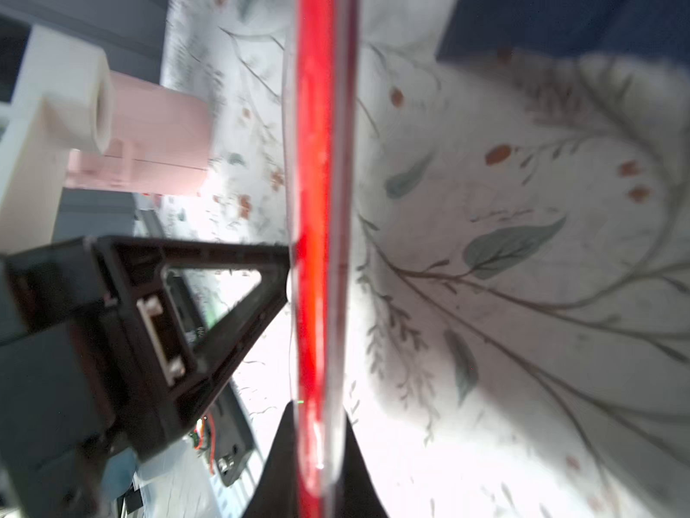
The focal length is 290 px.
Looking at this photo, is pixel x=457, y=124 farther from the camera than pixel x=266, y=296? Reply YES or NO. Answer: NO
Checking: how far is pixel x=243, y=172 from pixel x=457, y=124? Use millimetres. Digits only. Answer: 158
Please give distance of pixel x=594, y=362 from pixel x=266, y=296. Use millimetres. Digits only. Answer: 118
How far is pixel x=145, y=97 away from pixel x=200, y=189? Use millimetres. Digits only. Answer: 80
